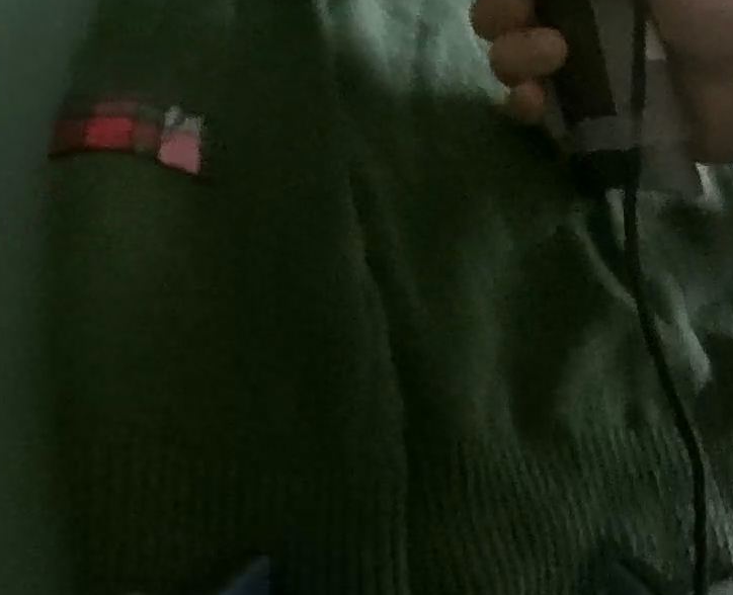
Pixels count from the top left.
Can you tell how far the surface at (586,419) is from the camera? Around 20.1 cm.
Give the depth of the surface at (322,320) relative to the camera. Around 18.7 cm.
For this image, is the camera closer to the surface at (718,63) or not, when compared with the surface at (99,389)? No.
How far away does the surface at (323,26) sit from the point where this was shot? Around 25.2 cm.
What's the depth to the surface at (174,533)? Around 15.1 cm.
